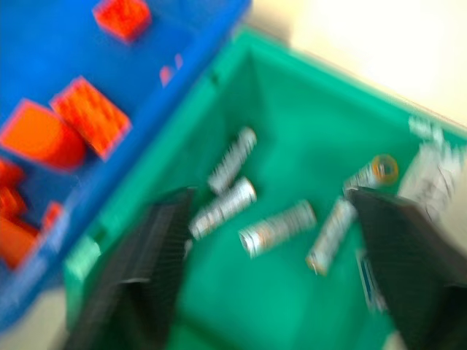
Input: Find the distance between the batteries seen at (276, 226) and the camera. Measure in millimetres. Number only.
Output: 186
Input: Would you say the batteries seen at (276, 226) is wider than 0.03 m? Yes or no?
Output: No.
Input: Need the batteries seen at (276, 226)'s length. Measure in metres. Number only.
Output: 0.052
